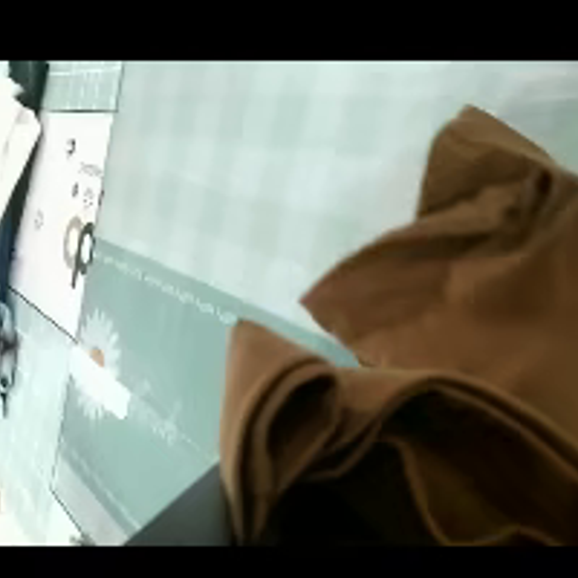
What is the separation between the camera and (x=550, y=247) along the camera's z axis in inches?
12.25

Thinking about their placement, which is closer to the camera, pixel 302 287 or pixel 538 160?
pixel 538 160

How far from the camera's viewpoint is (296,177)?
0.50m

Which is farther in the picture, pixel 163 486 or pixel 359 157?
pixel 163 486

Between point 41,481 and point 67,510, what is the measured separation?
9.5cm

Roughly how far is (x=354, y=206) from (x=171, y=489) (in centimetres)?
32.0

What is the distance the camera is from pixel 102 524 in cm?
70.4

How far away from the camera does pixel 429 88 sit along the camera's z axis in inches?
16.23

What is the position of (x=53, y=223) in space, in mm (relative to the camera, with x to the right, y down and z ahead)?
(-325, -90, 904)

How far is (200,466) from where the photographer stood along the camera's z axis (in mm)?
563

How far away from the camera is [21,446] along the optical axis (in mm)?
933

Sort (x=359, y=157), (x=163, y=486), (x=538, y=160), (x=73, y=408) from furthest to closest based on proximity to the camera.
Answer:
(x=73, y=408), (x=163, y=486), (x=359, y=157), (x=538, y=160)

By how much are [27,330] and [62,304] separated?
13.9cm

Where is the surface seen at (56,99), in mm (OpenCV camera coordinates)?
(-328, -266, 938)

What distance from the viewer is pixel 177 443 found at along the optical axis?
0.59 meters

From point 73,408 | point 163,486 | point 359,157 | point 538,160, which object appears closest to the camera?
point 538,160

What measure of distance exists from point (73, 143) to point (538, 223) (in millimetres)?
700

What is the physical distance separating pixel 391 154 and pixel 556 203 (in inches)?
5.36

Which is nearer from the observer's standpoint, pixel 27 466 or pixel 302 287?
pixel 302 287

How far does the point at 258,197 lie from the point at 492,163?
0.772ft

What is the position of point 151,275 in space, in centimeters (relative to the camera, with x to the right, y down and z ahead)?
(-13.9, -1.3, 66.5)

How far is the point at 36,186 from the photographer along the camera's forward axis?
97.4cm

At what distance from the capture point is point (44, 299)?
0.91 m
